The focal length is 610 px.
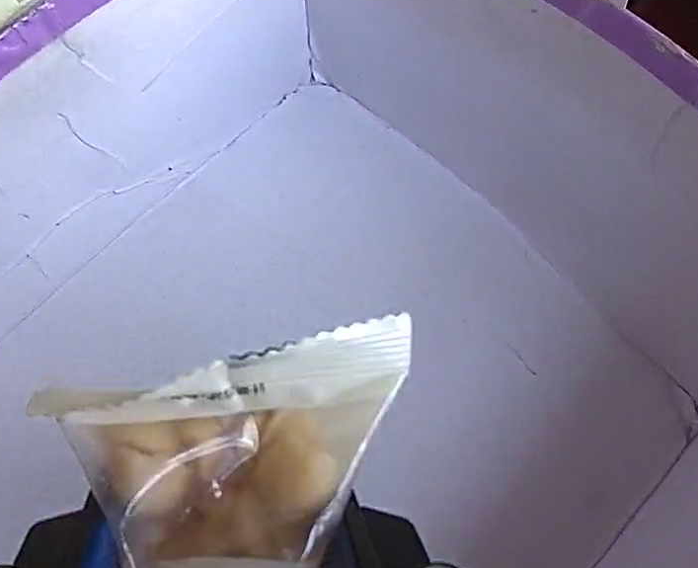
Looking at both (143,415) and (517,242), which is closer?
(143,415)

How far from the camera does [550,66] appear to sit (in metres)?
0.185

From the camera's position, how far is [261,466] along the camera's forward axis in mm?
95

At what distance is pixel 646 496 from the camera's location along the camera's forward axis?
0.674ft

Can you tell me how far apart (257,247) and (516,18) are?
13.7 cm

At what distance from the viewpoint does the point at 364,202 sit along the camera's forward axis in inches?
10.11

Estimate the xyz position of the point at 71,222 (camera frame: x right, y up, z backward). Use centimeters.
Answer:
(-11.1, 2.6, -22.8)

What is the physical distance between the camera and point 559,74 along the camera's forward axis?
0.607 ft

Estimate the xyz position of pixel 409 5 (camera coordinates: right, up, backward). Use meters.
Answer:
(0.026, 0.101, -0.207)

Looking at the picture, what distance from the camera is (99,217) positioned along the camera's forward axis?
0.238 m

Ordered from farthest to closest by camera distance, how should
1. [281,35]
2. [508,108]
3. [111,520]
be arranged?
[281,35] > [508,108] > [111,520]

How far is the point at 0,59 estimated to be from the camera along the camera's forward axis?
0.156m

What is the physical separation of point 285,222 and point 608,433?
0.156m

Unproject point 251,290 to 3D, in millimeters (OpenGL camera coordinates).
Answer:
(-39, -3, -242)

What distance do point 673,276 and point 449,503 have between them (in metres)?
0.114

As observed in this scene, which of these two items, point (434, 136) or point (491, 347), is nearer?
point (491, 347)

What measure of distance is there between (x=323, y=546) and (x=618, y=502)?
15.9 centimetres

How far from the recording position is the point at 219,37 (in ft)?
0.716

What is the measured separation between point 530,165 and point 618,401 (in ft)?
0.315

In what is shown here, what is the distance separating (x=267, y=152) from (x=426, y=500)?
6.34 inches

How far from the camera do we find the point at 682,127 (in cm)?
16.1

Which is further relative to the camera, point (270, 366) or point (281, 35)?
point (281, 35)

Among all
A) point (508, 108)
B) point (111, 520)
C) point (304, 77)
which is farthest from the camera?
point (304, 77)
